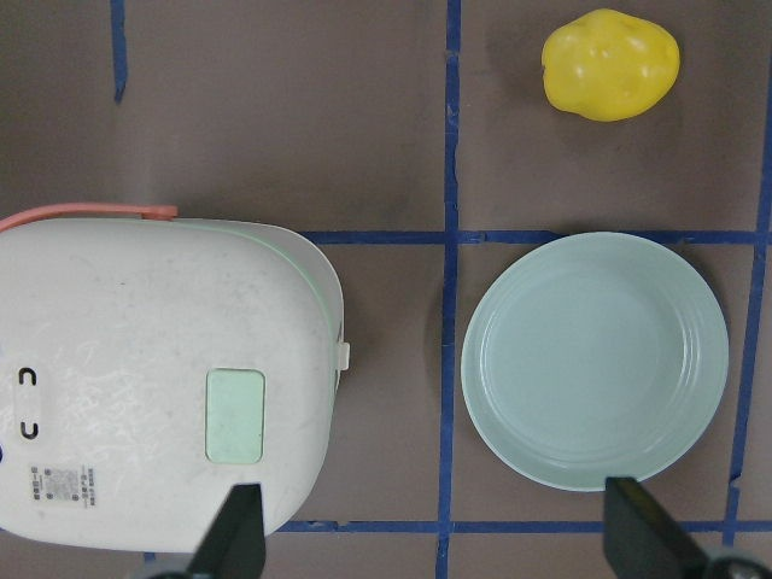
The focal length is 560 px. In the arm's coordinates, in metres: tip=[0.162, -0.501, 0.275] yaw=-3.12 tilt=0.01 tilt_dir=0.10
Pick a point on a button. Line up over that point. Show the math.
Button: at (234, 391)
Spot straight below the gripper: (409, 330)
Offset right in the picture: about -0.083 m
Offset up in the picture: about 0.005 m, after correcting for the viewing angle (in raw pixels, the point is below the landing spot)
Picture right, in the arm's axes = (cos(yaw), sin(yaw)) = (cos(-3.12), sin(-3.12)) = (-1.000, -0.022)
Picture up, in the arm's axes = (-sin(yaw), cos(yaw)) = (0.022, -1.000)
Move = offset right * picture right + offset up * picture up = -0.083 * (-1.000, -0.022) + 0.005 * (0.022, -1.000) = (0.083, -0.003) m
Goal = tip + move = (0.162, -0.501) + (0.083, -0.003) = (0.245, -0.504) m
Distance to move = sqrt(0.083^2 + (-0.003)^2) = 0.083 m
Lined up before the move (within 0.02 m)? 0.083 >= 0.02, so no
